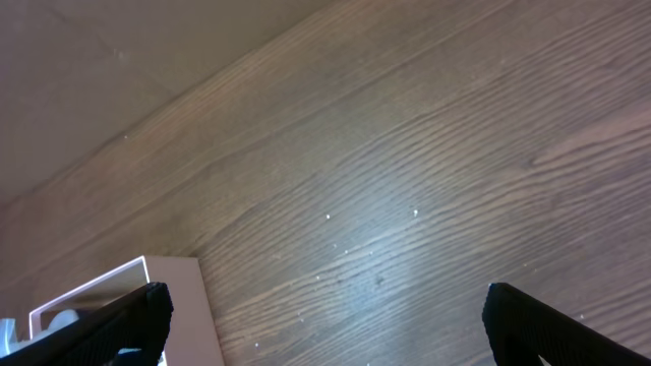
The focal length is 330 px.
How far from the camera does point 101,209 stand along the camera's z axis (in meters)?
0.57

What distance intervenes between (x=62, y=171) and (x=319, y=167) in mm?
509

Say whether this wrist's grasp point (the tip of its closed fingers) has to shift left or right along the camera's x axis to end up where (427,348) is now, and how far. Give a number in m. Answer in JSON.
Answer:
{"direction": "right", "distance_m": 0.121}

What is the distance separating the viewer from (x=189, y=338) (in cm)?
40.0

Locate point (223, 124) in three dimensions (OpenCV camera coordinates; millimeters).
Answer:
(-162, -93, 537)

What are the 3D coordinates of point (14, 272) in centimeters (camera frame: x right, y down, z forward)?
(-55.5, 16.5, 59.0)

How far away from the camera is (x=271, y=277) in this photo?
1.477ft

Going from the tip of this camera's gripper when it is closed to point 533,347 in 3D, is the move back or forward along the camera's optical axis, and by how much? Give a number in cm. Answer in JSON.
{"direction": "back", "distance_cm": 2.2}

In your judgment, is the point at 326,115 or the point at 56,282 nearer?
the point at 326,115

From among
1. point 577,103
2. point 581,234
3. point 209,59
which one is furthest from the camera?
point 209,59

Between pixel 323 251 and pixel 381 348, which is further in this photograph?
pixel 323 251

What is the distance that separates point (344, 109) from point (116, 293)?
16.90 inches

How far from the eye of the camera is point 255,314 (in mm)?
443

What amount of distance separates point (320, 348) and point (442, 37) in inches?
17.79

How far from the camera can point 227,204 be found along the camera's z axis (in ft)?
1.63

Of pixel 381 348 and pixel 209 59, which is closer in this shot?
pixel 381 348

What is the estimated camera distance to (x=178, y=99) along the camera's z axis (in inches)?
22.77

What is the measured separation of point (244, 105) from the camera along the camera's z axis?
535 mm

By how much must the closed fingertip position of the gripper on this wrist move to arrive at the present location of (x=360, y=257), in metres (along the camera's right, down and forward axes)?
(0.049, 0.062, 0.327)

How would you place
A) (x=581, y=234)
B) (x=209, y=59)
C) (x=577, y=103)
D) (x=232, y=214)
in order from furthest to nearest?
(x=209, y=59) → (x=232, y=214) → (x=577, y=103) → (x=581, y=234)

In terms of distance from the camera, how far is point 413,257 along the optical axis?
404mm

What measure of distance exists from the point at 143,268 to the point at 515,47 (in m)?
0.57

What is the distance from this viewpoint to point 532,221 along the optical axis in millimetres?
377

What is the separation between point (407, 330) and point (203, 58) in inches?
19.63

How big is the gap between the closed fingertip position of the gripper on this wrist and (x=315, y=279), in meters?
0.35

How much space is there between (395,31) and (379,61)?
54mm

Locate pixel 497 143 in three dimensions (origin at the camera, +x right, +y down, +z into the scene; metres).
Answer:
(0.219, -0.047, 0.409)
